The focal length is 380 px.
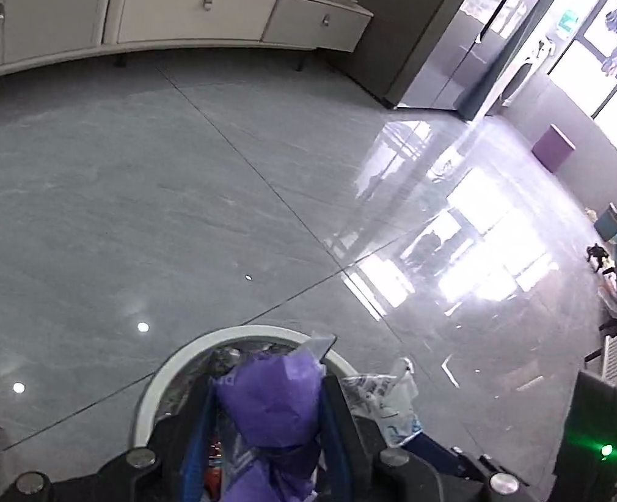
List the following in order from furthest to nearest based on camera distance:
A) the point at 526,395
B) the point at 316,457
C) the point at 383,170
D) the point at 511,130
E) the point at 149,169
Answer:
the point at 511,130 > the point at 383,170 > the point at 526,395 > the point at 149,169 > the point at 316,457

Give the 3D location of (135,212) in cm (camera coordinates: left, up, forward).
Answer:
(35.6, 8.6, 72.1)

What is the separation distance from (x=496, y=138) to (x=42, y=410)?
2979 millimetres

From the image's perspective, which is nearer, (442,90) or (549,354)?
(549,354)

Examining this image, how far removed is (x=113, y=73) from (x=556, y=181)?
11.658ft

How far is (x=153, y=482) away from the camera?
6.5 cm

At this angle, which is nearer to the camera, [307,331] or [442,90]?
[307,331]

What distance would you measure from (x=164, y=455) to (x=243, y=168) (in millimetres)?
934

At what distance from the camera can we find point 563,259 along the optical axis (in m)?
1.744

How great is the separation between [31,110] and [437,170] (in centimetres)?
150.1

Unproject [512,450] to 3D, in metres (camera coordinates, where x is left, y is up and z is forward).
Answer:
(-0.555, -0.499, 0.780)

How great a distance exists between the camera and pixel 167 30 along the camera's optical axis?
0.969m

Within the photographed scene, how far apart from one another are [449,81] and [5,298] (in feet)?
6.854

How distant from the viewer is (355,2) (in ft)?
4.650

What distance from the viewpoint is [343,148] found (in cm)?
126.0

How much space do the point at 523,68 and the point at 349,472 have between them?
3.272 meters

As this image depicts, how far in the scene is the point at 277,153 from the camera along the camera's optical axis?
1065 mm

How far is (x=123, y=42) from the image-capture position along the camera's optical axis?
2.951ft

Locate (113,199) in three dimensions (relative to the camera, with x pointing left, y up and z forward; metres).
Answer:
(0.408, 0.117, 0.716)

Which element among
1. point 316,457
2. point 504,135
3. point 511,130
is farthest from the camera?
point 511,130

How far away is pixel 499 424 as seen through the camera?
813mm

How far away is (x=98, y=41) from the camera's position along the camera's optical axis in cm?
82.8

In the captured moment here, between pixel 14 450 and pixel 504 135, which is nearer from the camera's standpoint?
pixel 14 450
